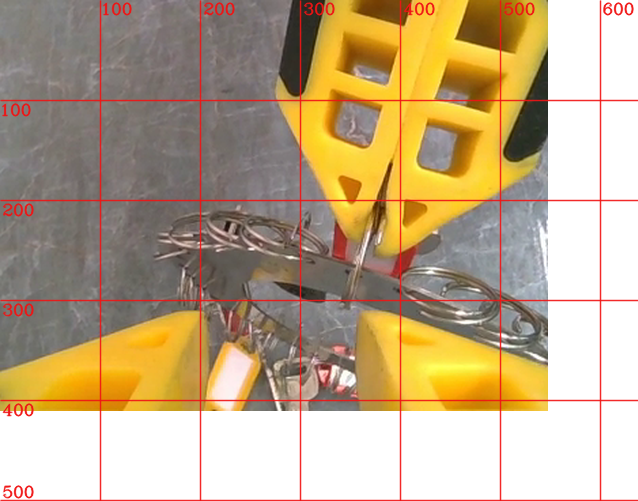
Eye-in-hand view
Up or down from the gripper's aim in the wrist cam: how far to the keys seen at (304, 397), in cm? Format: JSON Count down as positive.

{"down_cm": 16.0}

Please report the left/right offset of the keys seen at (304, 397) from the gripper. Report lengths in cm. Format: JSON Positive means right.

{"right_cm": 1.2}

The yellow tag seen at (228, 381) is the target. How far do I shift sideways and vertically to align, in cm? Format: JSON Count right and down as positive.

{"right_cm": -2.4, "down_cm": 14.5}

